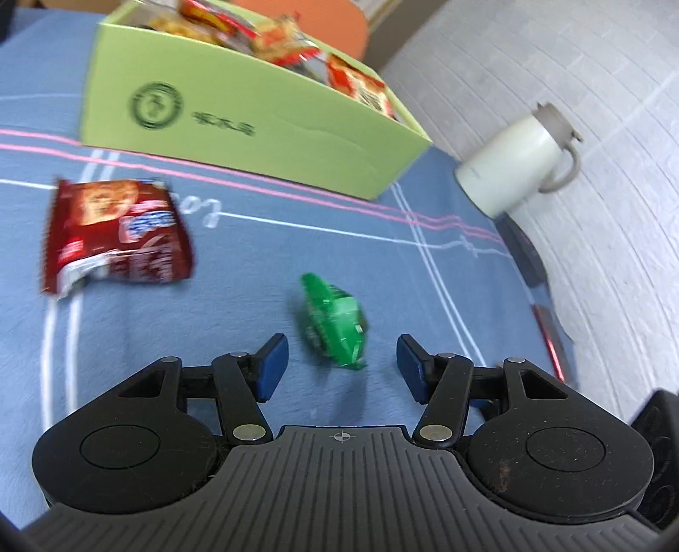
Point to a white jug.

509,166

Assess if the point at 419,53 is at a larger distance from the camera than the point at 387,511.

Yep.

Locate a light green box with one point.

255,128

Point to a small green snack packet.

333,323

